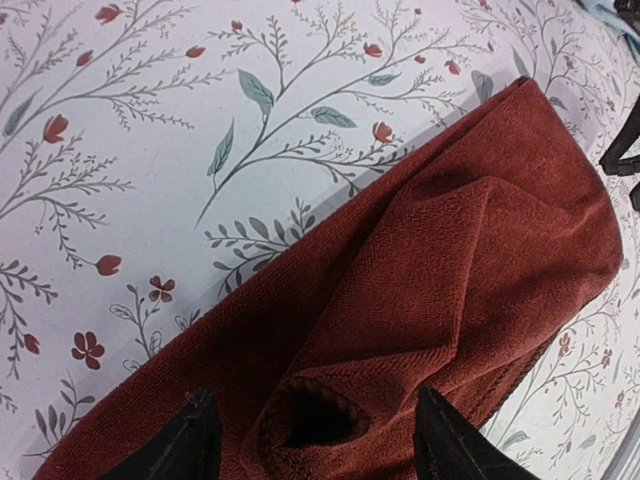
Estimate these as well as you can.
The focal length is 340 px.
Query: Could you estimate how far point (95, 386) is from the camera?
Result: 11.8 cm
Query: Could you estimate how far point (205, 280) is from the camera?
Result: 13.7 cm
Query: Could you estimate how far point (333, 397) is from the camera?
Result: 8.7 cm
Query: Could you estimate how far the red towel at pixel (440, 260) is from the camera?
Result: 13.4 cm
Query: Could you estimate how far point (386, 333) is from the camera?
Result: 12.9 cm
